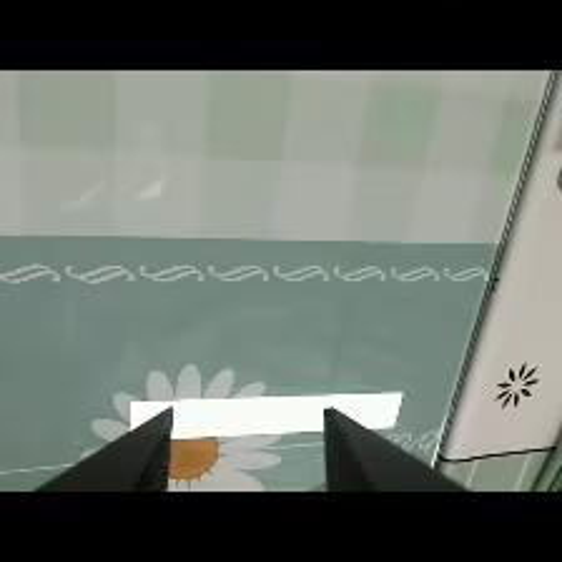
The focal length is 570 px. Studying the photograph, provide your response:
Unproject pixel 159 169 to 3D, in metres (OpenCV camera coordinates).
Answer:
(-0.042, -0.072, 0.288)

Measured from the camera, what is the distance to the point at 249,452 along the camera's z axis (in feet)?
1.268

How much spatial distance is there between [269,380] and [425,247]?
0.128 metres

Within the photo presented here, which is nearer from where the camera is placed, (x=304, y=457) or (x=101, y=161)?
(x=101, y=161)

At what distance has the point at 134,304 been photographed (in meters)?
0.313

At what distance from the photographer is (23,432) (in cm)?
32.0

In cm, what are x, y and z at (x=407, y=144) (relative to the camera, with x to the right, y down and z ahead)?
(9.2, -9.4, 32.3)

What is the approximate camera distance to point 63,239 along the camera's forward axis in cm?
28.8

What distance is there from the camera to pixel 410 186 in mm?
336

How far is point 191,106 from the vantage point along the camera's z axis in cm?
28.0

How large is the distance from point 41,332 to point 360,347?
198 mm

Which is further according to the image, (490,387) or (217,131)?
(490,387)

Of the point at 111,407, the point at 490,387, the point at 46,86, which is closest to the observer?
the point at 46,86

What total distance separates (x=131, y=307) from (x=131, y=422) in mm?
77

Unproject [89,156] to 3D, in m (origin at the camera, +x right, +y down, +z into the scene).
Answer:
(-0.074, -0.074, 0.275)

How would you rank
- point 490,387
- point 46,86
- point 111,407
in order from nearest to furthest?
point 46,86
point 111,407
point 490,387

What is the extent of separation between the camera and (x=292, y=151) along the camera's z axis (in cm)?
30.5

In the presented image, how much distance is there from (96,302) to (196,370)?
7.4 centimetres

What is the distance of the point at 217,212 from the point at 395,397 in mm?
195

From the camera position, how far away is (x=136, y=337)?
12.64 inches

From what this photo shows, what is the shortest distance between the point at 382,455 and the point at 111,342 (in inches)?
7.86

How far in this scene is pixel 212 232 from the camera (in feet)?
1.019

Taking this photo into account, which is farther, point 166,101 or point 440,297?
point 440,297
